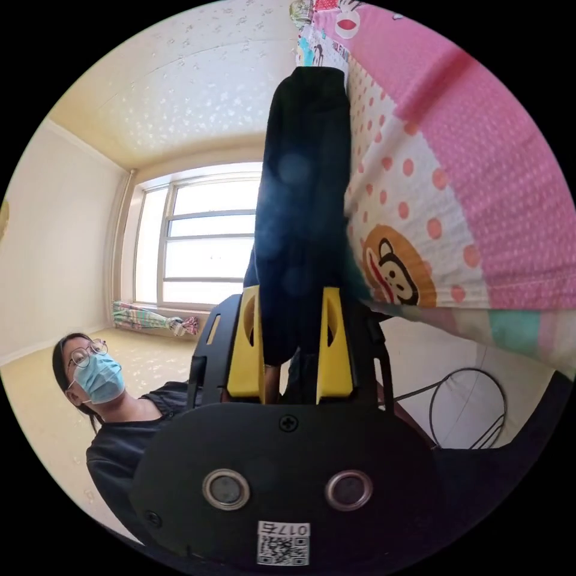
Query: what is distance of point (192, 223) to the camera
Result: ~186.1 cm
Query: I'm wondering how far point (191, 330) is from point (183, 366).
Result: ~51.6 cm
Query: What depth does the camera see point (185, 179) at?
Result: ~174.1 cm
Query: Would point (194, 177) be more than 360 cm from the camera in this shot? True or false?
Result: false
